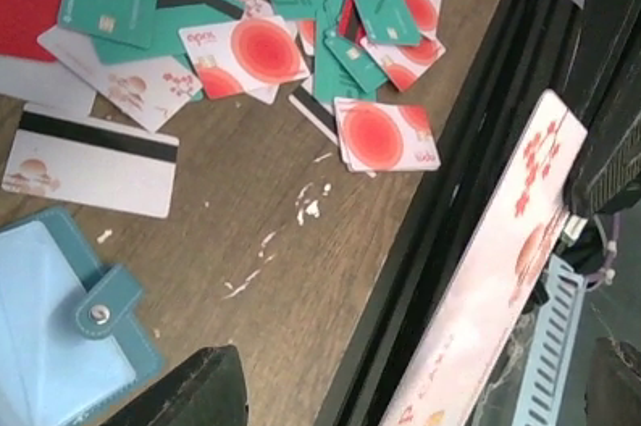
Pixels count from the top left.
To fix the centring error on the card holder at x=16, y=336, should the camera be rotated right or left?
left
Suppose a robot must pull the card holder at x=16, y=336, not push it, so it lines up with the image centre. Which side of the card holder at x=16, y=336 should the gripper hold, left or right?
right
